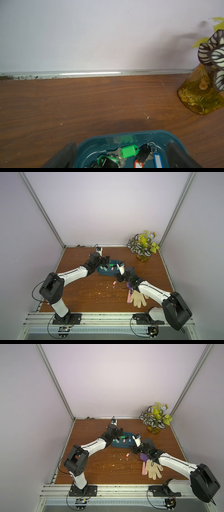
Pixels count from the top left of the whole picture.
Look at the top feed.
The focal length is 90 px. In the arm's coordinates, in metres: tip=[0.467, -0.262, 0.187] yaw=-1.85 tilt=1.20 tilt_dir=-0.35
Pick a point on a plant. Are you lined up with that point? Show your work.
Plant: pixel (200, 98)
Where the gripper would land if it went straight down: (105, 164)
Error right in the picture ≈ 0.315 m
Error up in the picture ≈ 0.180 m
Picture right, in the arm's axes = (cos(yaw), sin(yaw)) = (cos(-1.85), sin(-1.85)) = (-0.276, -0.961)
Picture up, in the arm's axes = (-sin(yaw), cos(yaw)) = (0.961, -0.276)
Move = error right × picture right + error up × picture up = 0.315 × (-0.276, -0.961) + 0.180 × (0.961, -0.276) = (0.086, -0.352) m
Goal = tip + move = (0.467, -0.262) + (0.086, -0.352) = (0.553, -0.614) m
Length of the move = √(0.086² + (-0.352)²) = 0.362 m
Lined up (within 0.02 m)? 0.362 ≥ 0.02, so no
